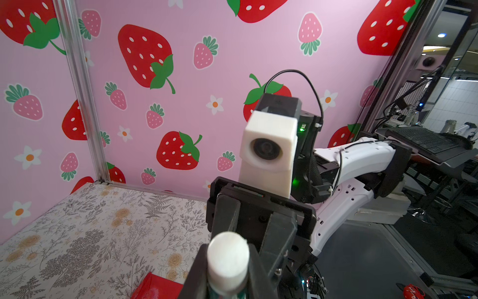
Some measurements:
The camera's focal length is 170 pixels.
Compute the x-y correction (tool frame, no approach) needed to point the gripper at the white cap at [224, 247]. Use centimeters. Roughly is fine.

left 0 cm; up 2 cm

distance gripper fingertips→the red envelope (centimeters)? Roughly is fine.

45 cm

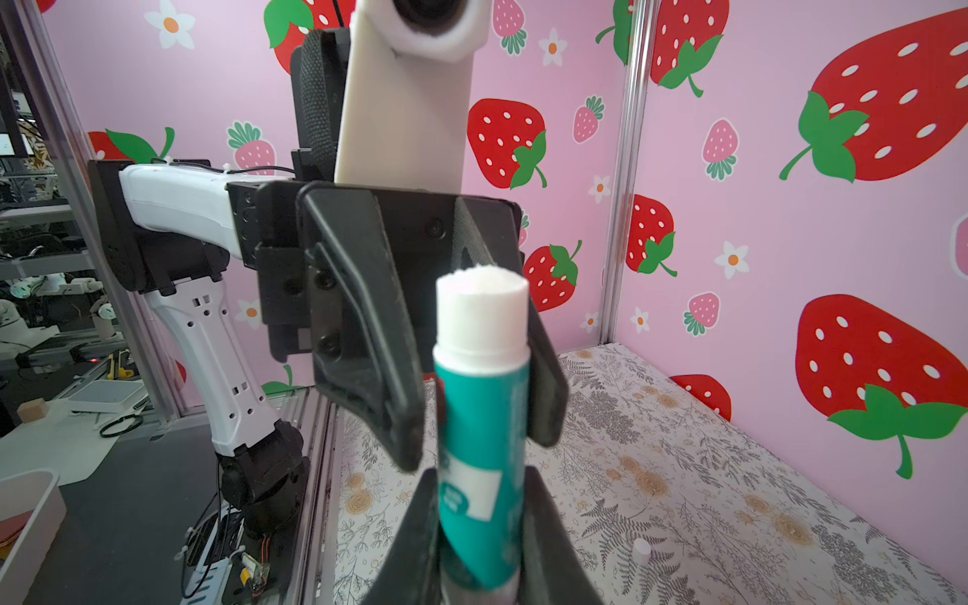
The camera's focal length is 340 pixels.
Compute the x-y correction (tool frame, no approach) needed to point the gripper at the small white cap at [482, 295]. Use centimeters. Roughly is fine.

right 0 cm; up 6 cm

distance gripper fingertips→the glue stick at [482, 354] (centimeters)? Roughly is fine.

5 cm

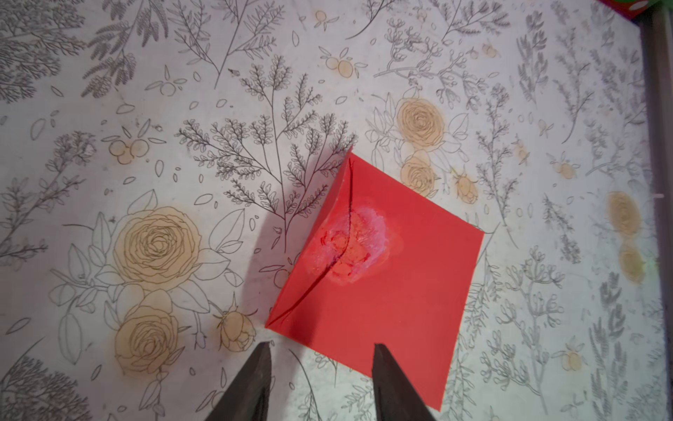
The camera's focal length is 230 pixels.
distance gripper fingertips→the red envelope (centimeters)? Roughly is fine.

4 cm

